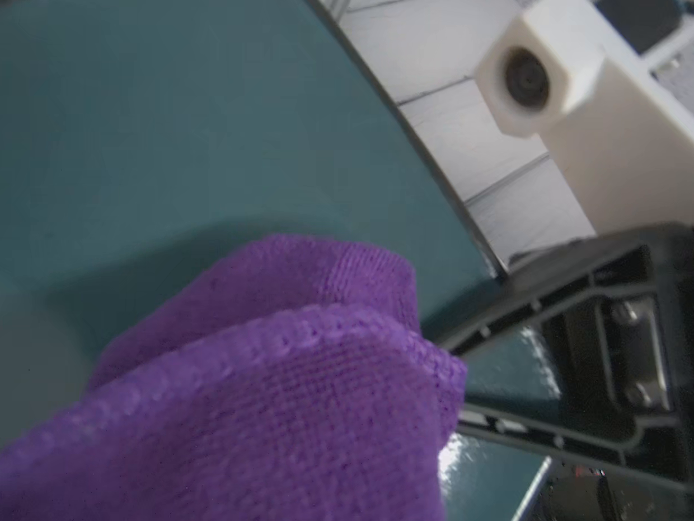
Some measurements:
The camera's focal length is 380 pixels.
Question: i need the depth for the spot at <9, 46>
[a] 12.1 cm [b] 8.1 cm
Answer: [b]

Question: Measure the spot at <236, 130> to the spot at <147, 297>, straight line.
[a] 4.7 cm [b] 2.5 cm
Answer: [a]

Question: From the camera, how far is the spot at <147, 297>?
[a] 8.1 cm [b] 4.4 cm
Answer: [a]

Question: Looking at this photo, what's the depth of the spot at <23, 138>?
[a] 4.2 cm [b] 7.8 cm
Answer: [b]

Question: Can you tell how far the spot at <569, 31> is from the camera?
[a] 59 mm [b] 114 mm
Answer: [b]

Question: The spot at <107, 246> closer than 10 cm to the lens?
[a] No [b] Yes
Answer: [b]

